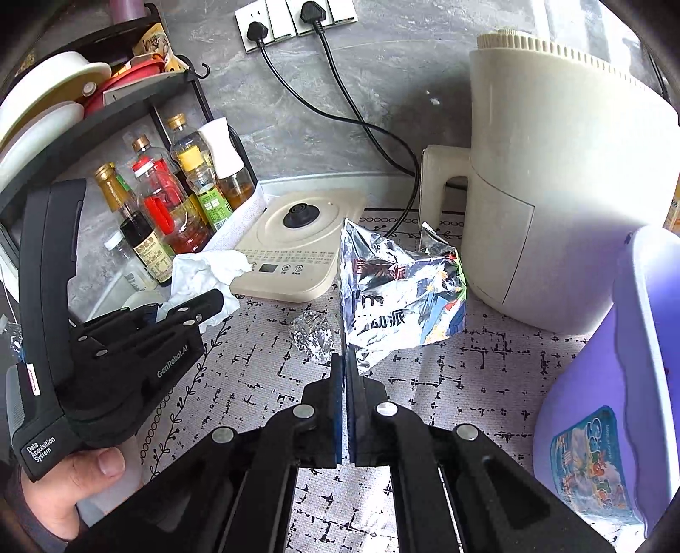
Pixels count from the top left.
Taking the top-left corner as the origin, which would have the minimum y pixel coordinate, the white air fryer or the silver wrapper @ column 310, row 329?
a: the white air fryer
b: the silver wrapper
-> a
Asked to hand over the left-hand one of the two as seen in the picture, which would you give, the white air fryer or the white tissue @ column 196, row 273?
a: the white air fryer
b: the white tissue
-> b
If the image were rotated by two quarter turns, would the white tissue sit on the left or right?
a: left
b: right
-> b
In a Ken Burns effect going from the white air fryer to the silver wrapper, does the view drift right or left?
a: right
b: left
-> b
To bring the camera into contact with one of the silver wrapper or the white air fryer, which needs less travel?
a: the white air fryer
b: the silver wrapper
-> a
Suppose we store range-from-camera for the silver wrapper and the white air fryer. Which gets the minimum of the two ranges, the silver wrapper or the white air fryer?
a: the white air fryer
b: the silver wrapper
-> a
